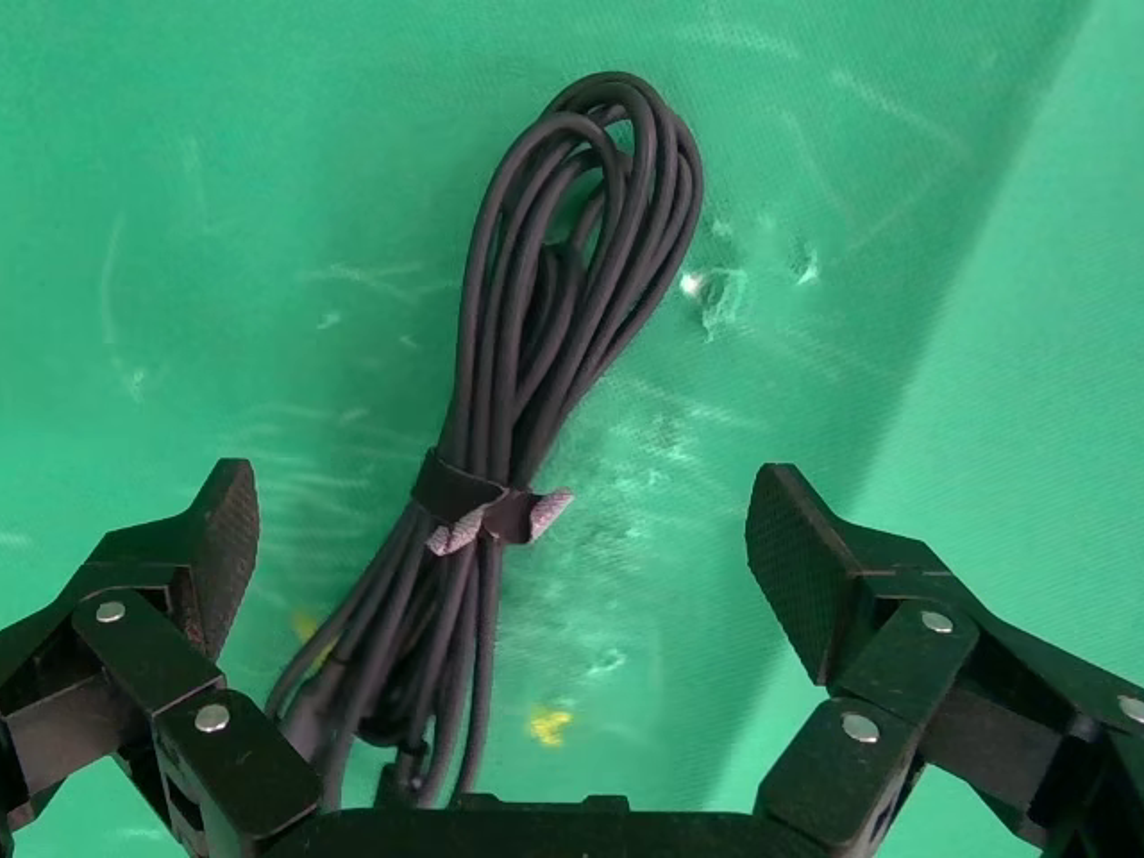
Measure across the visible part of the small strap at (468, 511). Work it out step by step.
Real span ~ 2.9 cm
Endpoints: (412, 494), (540, 534)
Span in pixels = sqrt((540 - 412)**2 + (534 - 494)**2) = 134 px
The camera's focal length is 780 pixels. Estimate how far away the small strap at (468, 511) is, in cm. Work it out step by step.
Depth = focal length * real span / span in pixels = 780 * 2.9 / 134 = 16.9 cm
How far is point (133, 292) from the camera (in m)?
0.181
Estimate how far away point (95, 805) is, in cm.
20.7
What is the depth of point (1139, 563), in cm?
19.5
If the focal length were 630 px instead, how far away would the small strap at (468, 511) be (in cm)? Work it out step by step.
Depth = focal length * real span / span in pixels = 630 * 2.9 / 134 = 13.6 cm
